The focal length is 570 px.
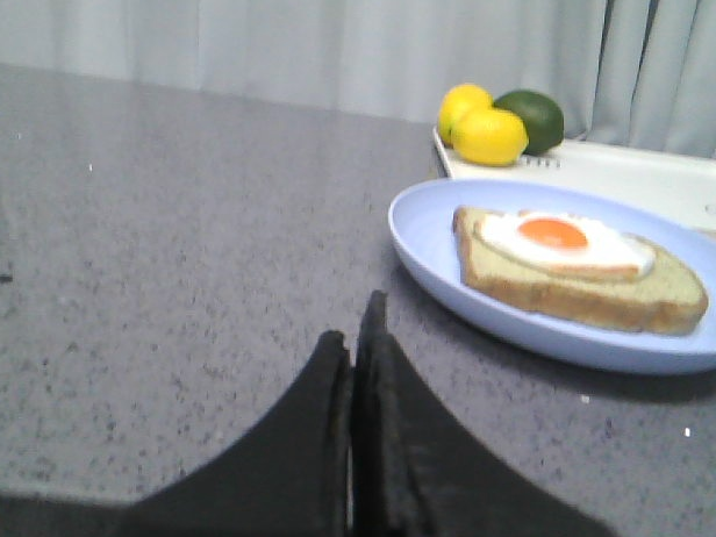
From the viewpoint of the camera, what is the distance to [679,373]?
0.891ft

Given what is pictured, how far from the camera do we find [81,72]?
0.742 m

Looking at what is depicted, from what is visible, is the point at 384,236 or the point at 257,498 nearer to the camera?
the point at 257,498

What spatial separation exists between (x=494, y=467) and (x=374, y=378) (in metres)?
0.033

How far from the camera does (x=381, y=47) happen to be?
724mm

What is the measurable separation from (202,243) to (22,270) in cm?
9.7

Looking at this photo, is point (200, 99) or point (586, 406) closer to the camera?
point (586, 406)

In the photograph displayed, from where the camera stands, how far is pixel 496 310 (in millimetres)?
269

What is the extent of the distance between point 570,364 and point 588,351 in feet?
0.092

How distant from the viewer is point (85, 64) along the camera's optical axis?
0.736m

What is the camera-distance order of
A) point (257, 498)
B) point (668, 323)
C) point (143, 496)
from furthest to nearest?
1. point (668, 323)
2. point (143, 496)
3. point (257, 498)

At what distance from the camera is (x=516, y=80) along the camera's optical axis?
74.6 cm

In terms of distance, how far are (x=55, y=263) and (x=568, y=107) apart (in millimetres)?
665

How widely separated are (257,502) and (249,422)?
6.67 inches

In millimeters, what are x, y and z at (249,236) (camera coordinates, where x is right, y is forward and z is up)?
(-72, 375, 21)

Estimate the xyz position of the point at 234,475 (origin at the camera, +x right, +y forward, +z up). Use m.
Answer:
(-0.014, 0.067, -0.024)

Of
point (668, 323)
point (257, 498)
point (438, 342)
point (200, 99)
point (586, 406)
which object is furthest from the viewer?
point (200, 99)

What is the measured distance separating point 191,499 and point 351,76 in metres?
0.732

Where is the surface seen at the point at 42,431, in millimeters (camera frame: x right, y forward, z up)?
(-112, 208, -58)

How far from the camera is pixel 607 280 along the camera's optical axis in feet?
1.050

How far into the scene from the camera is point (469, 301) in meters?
0.278

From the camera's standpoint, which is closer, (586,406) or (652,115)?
(586,406)

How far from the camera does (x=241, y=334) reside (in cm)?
27.5
